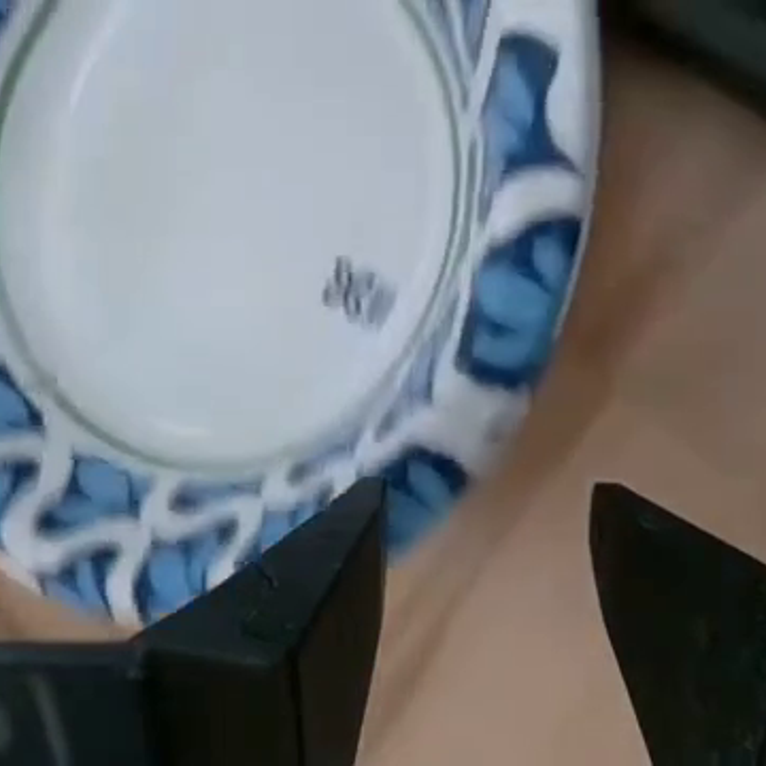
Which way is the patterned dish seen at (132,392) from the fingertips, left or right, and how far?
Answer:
left: 8.7 centimeters
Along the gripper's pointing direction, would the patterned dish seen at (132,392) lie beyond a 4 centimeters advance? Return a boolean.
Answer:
true
